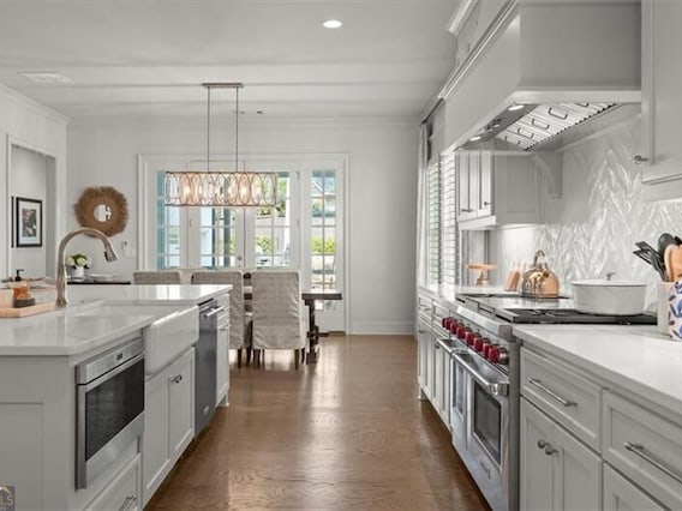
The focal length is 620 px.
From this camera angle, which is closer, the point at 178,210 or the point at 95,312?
the point at 95,312

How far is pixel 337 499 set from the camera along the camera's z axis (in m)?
2.85

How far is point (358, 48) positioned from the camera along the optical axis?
521 cm

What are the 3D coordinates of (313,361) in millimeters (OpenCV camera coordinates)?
(-268, 1049, 6116)

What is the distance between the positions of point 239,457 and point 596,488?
220 cm

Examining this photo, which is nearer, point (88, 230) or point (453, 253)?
point (88, 230)

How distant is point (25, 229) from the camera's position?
7.29m

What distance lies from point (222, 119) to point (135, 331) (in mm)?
6063

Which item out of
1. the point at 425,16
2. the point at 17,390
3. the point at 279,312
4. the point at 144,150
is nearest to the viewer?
the point at 17,390

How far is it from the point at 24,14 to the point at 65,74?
1.61 meters

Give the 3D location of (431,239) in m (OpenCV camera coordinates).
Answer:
(1.08, -0.19, 7.40)

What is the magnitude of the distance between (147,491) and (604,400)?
183cm

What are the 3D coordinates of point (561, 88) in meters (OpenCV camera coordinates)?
(0.89, -0.68, 2.54)

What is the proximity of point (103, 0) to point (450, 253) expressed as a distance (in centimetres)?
402

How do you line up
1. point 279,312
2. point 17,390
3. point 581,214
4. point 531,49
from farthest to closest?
point 279,312 > point 581,214 > point 531,49 > point 17,390

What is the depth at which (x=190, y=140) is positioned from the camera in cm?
808

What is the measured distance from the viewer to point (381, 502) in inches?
111

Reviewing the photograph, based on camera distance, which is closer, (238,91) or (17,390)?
(17,390)

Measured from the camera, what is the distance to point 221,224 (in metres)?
8.10

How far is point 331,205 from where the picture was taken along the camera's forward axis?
26.6ft

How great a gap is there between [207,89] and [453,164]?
2701mm

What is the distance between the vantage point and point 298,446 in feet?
11.7

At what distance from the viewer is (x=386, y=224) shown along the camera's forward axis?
8.07 meters
